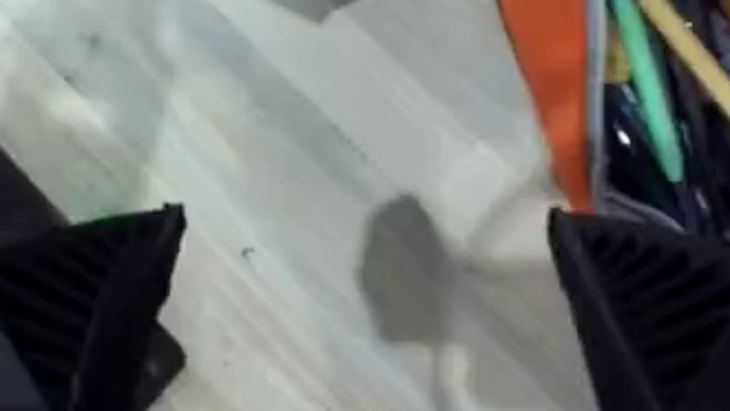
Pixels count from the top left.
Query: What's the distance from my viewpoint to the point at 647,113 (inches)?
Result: About 13.3 in from the camera.
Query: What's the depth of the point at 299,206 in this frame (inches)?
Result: It's roughly 17.0 in from the lens.
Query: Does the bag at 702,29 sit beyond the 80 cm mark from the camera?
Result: no
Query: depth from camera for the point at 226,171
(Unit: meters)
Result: It's about 0.442 m away.
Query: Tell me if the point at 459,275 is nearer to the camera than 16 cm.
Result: no
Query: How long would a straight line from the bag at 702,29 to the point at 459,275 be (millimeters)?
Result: They're about 162 mm apart.
